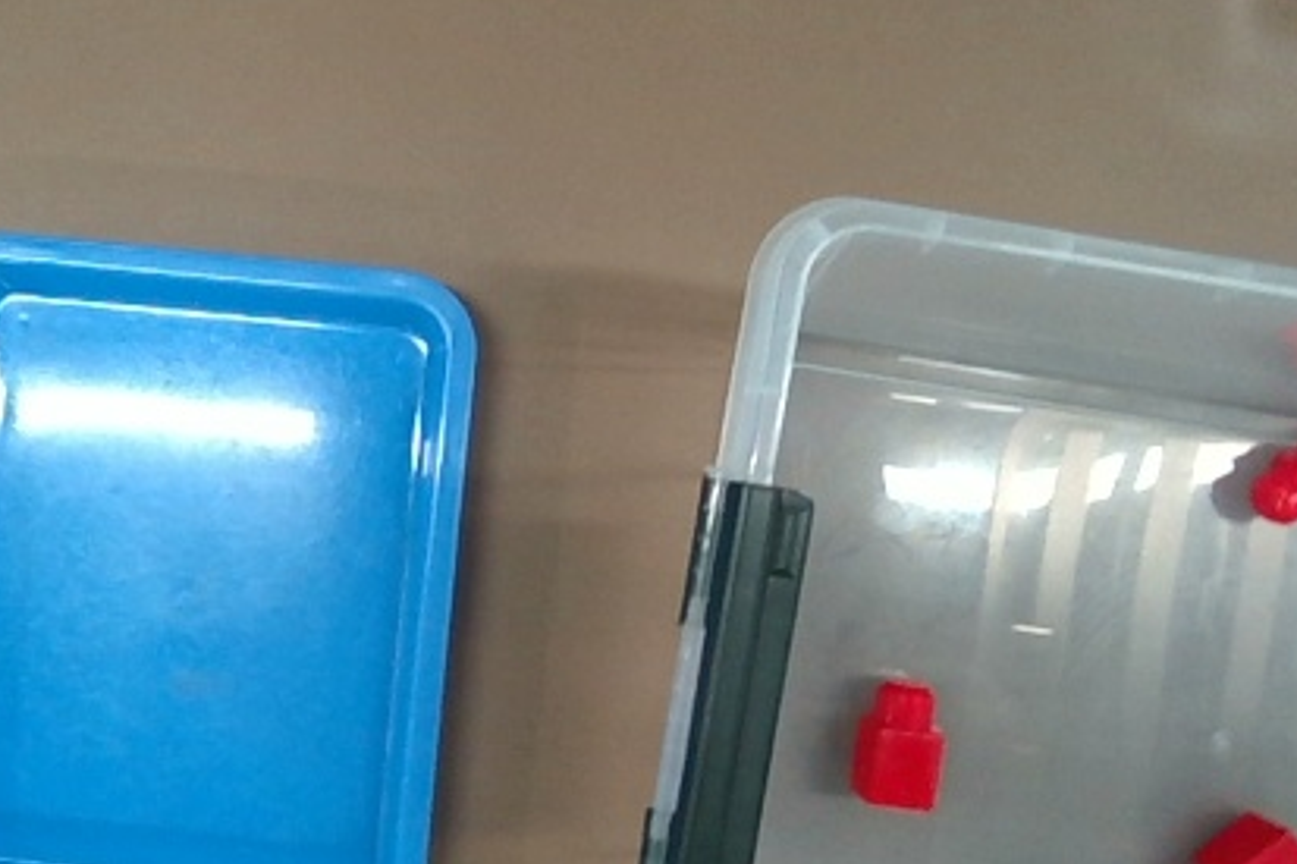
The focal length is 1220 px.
The red block — how long is it? Round it. Use a full sentence.
The longest measurement of the red block is around 6 centimetres.
Does the width of the red block exceed 9 centimetres?
no
Distance, the tray located at x=193, y=595 to the red block located at x=896, y=749? Round it. Use a full sentence.
The vector from the tray to the red block has a length of 34 centimetres.
So how far away from us is the red block in this picture? Round it. Use a full sentence.
From the lens, the red block is about 56 centimetres away.
